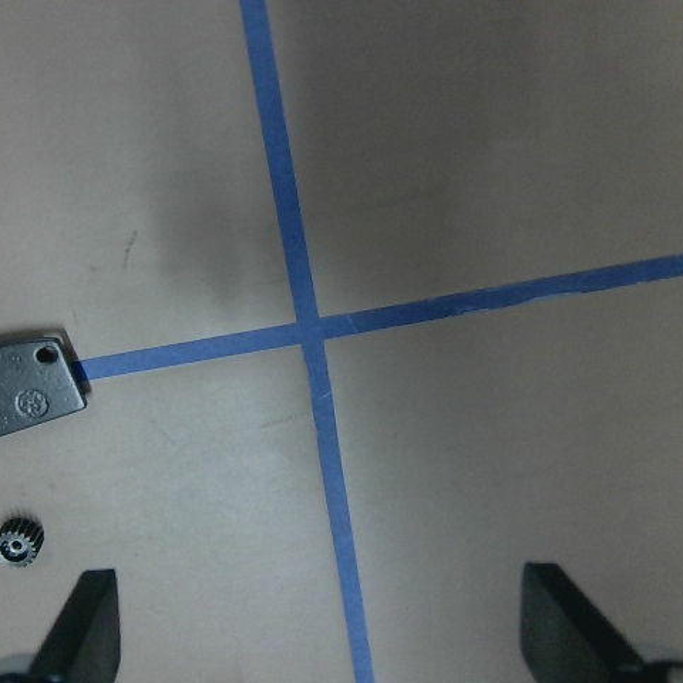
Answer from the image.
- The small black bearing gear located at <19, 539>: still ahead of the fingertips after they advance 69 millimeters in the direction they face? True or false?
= True
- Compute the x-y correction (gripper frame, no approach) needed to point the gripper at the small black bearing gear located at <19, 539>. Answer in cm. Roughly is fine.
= left by 13 and down by 5
